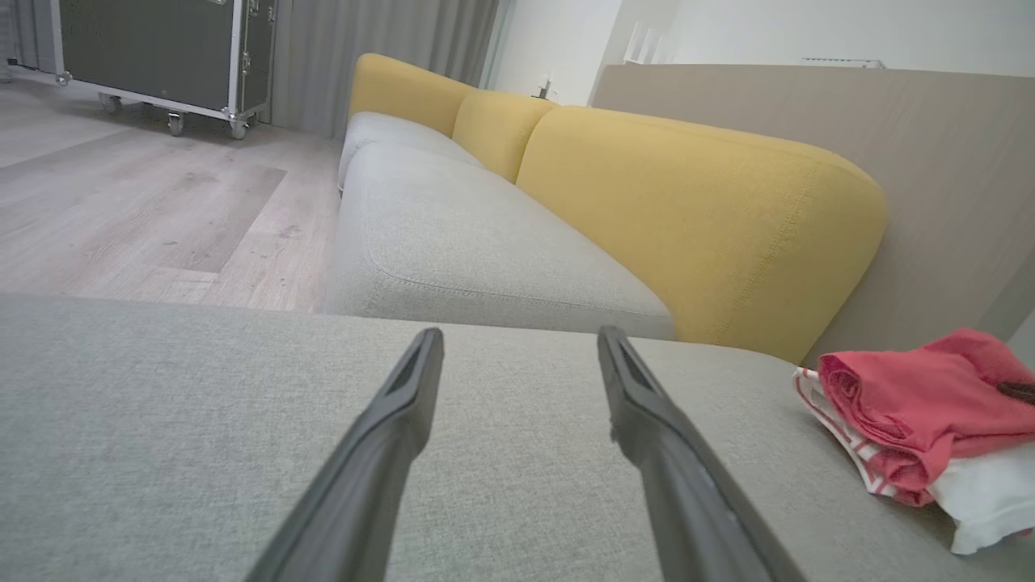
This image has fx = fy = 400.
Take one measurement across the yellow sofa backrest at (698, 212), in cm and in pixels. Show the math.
Actual span ≈ 42.4 cm
Endpoints: (676, 327), (715, 127)
Span in pixels = √((715 - 676)² + (327 - 127)²) = 204 px
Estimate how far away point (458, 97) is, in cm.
243.2
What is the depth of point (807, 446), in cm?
32.6
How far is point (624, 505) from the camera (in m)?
0.206
